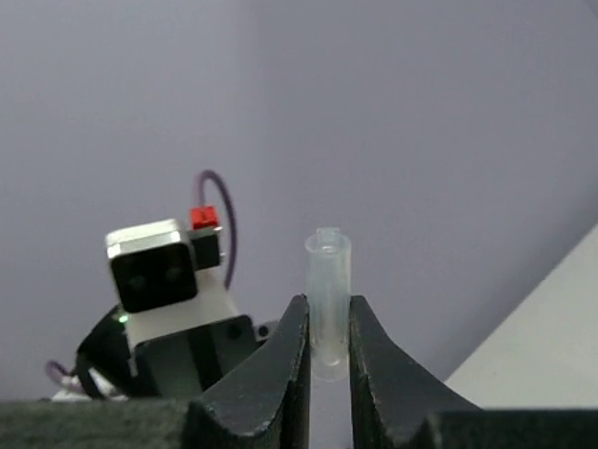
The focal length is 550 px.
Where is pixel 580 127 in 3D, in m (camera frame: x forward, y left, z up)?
(0.836, -0.445, 0.153)

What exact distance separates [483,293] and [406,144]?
0.842 ft

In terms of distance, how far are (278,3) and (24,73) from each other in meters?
0.35

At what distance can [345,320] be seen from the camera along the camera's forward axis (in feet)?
0.46

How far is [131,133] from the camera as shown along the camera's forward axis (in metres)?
0.75

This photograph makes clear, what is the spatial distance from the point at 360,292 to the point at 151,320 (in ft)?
1.75

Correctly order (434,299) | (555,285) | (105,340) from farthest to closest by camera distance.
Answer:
(434,299) → (555,285) → (105,340)

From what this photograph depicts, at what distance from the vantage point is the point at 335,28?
78.3cm

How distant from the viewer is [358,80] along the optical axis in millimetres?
790

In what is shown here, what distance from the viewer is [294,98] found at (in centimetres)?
77.9

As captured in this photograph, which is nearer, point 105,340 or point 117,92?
point 105,340

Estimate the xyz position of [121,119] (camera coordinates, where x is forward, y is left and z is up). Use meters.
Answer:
(0.750, 0.235, 0.140)

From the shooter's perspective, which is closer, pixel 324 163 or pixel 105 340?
pixel 105 340

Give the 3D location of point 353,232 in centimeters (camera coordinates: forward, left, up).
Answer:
(79.5, -8.0, -1.1)

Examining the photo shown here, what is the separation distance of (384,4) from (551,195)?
38.8 cm

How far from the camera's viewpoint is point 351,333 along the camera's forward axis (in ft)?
0.42

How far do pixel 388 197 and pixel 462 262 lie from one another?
0.502 feet

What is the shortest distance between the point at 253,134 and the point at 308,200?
4.72 inches

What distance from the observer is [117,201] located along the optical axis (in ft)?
2.47

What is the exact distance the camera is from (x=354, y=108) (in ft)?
2.59

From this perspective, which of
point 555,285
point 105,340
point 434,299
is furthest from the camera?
point 434,299

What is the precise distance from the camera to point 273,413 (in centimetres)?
7.4

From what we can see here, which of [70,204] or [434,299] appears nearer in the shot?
[70,204]
